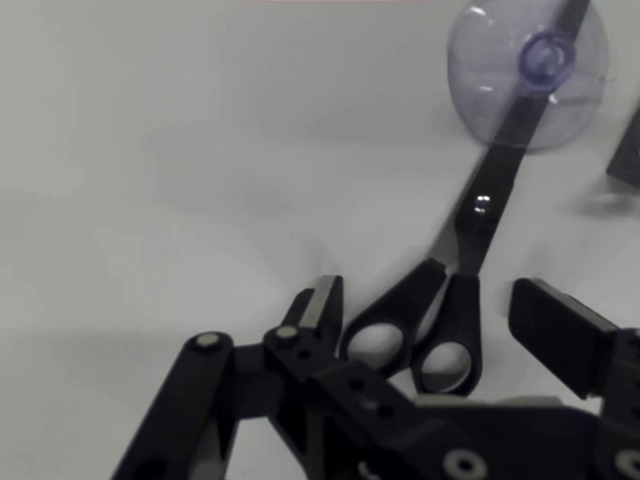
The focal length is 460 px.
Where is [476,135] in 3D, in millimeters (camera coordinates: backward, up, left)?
(-137, 32, -48)

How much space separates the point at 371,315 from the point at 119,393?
0.10 metres

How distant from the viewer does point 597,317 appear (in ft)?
0.41

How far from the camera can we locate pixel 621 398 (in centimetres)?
8.6

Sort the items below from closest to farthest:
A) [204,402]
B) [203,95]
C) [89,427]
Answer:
[204,402] < [203,95] < [89,427]

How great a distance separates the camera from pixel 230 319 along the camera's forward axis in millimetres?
164

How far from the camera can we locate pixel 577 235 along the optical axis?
5.77 inches

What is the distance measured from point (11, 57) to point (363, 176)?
4.30 inches

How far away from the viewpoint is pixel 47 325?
6.66 inches

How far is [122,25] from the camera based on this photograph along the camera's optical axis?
0.13m

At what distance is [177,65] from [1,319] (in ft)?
0.37

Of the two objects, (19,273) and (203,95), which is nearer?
(203,95)

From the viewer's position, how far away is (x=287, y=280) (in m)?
0.16

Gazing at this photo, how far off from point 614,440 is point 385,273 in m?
0.09

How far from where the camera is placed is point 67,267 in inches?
6.32

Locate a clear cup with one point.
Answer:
(547,61)

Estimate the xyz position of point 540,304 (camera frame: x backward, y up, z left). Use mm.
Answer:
(-137, -20, -67)
